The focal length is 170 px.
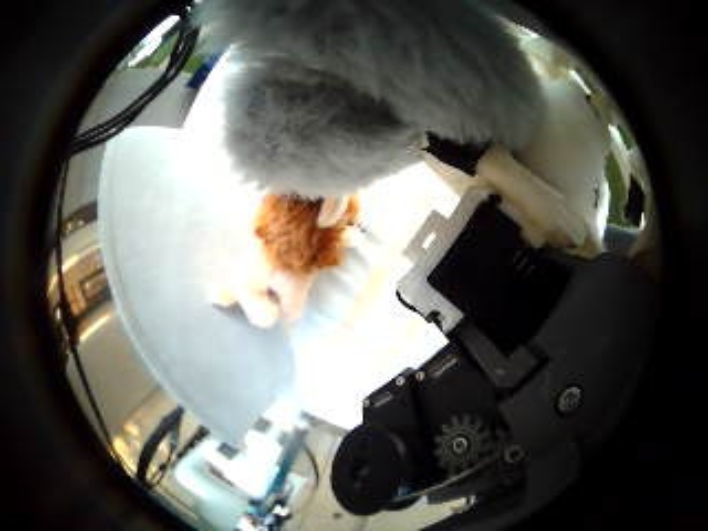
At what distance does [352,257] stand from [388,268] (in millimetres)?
36

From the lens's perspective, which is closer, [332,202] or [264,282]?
[332,202]

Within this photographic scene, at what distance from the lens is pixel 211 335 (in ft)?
0.37

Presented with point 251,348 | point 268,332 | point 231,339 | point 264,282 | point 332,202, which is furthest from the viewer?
point 268,332

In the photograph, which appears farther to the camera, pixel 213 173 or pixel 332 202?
pixel 213 173

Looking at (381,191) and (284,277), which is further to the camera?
(381,191)

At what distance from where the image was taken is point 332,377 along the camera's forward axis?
23.1 centimetres

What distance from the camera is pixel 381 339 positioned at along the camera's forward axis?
18.9 centimetres

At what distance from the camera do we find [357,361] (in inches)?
8.19

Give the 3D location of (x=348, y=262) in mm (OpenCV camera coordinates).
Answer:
(-5, 1, 168)

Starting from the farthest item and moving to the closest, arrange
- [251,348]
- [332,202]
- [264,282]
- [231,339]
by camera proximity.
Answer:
[251,348], [231,339], [264,282], [332,202]

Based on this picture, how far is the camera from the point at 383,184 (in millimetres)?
140

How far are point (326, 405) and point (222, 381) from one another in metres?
0.25

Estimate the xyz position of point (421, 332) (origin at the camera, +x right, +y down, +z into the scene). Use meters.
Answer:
(0.078, 0.081, 0.175)

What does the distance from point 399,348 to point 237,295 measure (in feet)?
0.59

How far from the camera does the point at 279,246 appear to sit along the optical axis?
0.10 metres

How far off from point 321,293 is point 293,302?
2.34 inches

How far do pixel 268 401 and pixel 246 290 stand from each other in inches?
6.95

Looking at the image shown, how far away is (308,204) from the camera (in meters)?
0.09

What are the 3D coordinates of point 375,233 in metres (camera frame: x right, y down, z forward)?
(0.020, -0.026, 0.155)

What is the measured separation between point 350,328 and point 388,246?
4.21 inches

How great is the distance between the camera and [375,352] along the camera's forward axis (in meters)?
0.20

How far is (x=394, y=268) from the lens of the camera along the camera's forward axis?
0.527 feet
